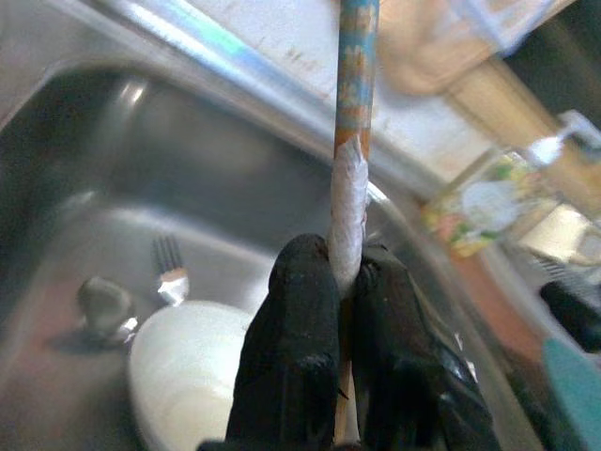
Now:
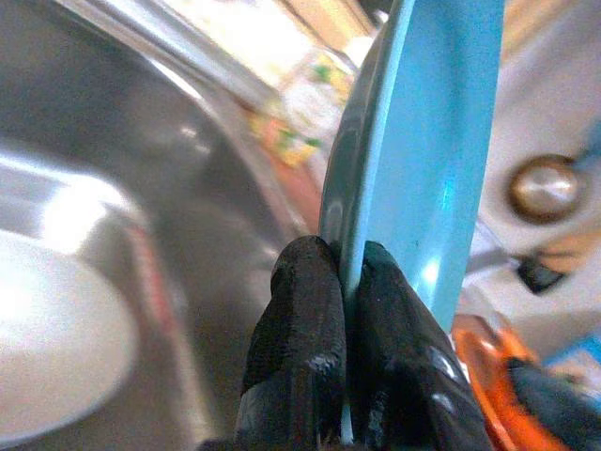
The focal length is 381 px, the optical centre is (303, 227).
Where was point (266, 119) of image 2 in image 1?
[441, 213]
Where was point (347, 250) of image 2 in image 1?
moved
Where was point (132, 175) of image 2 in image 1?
hidden
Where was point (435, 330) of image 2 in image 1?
on the gripper
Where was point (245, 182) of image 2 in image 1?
[427, 276]
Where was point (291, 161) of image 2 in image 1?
[466, 252]
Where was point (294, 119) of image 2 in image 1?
[471, 214]
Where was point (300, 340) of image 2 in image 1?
on the gripper
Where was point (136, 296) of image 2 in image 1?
hidden
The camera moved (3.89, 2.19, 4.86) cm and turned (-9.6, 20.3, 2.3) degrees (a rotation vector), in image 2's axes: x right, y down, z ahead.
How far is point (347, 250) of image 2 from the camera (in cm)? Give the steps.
In image 1: it moved, so can't triangulate
Depth by eye ≈ 7.5 cm
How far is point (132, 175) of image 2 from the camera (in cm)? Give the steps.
In image 1: hidden, so can't triangulate
Depth by eye ≈ 37.7 cm
